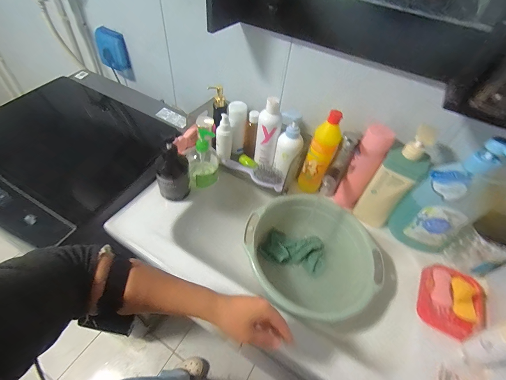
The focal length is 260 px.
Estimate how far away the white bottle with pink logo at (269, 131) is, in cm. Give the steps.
Endpoints: (272, 96), (265, 165)
True size ≈ 17.9 cm
Size in pixels = √((272 - 265)² + (165 - 96)²) = 69 px
Depth = focal length · true size / size in pixels = 260 · 17.9 / 69 = 67.4 cm
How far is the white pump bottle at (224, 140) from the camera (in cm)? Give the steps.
Endpoints: (224, 113), (224, 161)
True size ≈ 12.8 cm
Size in pixels = 161 - 113 = 48 px
Depth = focal length · true size / size in pixels = 260 · 12.8 / 48 = 69.3 cm
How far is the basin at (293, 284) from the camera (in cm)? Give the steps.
Endpoints: (248, 258), (383, 258)
True size ≈ 32.6 cm
Size in pixels = 383 - 248 = 135 px
Depth = focal length · true size / size in pixels = 260 · 32.6 / 135 = 62.8 cm
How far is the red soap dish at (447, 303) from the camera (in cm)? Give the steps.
Endpoints: (451, 268), (451, 337)
True size ≈ 14.2 cm
Size in pixels = 337 - 268 = 69 px
Depth = focal length · true size / size in pixels = 260 · 14.2 / 69 = 53.5 cm
